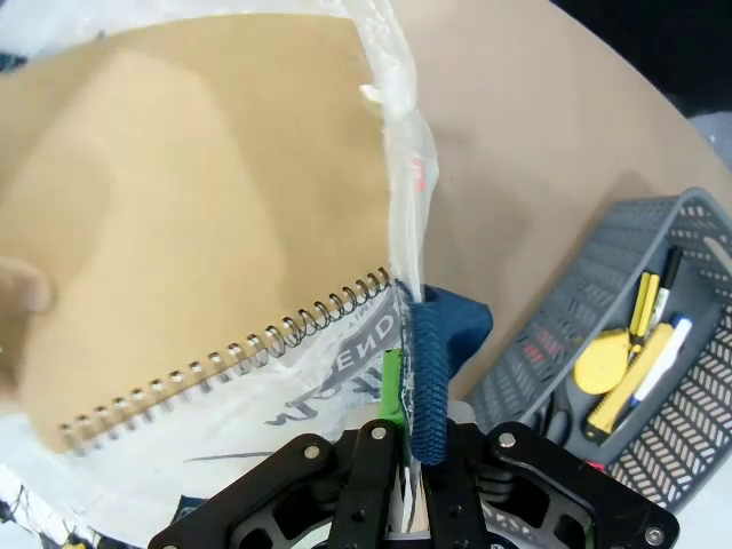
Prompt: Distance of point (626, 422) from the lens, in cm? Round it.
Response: Approx. 36 cm

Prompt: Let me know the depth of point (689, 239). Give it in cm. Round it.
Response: Approx. 29 cm

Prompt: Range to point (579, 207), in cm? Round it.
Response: Approx. 36 cm

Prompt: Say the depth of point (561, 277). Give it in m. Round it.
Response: Approx. 0.37 m

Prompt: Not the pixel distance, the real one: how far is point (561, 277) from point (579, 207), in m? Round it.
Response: Approx. 0.07 m

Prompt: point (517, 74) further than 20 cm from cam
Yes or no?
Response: Yes

